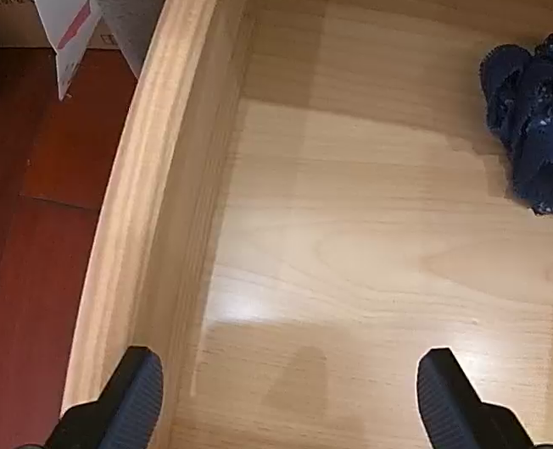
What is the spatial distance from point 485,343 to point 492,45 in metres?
0.135

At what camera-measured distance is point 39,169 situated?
0.562 meters

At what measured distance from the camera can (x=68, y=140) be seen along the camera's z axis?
1.866ft

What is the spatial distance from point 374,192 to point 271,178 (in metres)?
0.041

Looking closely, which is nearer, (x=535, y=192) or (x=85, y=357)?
(x=85, y=357)

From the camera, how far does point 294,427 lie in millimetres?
183

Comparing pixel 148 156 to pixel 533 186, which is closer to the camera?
pixel 148 156

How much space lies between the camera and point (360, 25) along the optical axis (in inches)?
8.74

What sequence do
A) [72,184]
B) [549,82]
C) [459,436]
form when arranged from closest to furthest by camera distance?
1. [459,436]
2. [549,82]
3. [72,184]

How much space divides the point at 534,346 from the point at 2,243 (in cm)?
55.0

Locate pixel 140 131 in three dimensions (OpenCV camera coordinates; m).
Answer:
(-0.036, -0.024, 0.132)

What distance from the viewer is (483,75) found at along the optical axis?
195mm

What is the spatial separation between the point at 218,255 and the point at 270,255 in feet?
0.066

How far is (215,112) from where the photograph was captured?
6.70 inches

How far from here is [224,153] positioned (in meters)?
0.201

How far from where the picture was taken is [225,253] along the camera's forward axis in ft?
0.650

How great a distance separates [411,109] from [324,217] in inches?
2.39

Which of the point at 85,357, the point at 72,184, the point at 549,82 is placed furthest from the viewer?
the point at 72,184

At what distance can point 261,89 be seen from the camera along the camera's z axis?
21.5 centimetres

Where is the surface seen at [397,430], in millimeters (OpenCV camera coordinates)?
(45, 78, 182)

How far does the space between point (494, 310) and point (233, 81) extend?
135 mm

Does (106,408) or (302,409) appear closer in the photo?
(106,408)

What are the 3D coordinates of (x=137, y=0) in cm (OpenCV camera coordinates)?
(-4.9, -7.8, 16.6)
